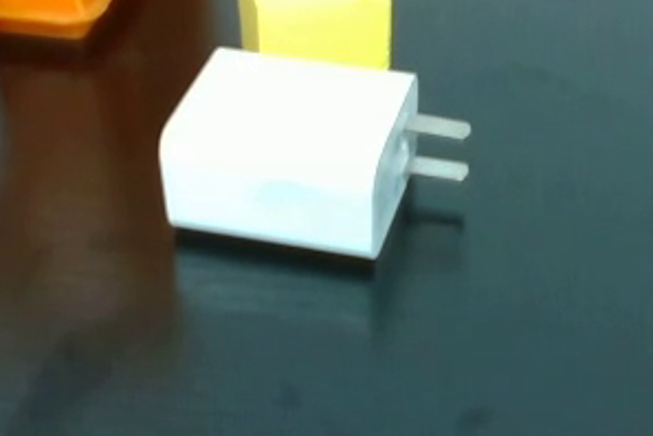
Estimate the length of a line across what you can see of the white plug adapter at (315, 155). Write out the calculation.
True size: about 8.5 cm
Endpoints: (164, 134), (464, 176)
Apparent size = sqrt((464 - 164)^2 + (176 - 134)^2) = 303 px
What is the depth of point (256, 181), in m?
0.338
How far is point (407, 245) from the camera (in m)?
0.348
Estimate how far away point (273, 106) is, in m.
0.346
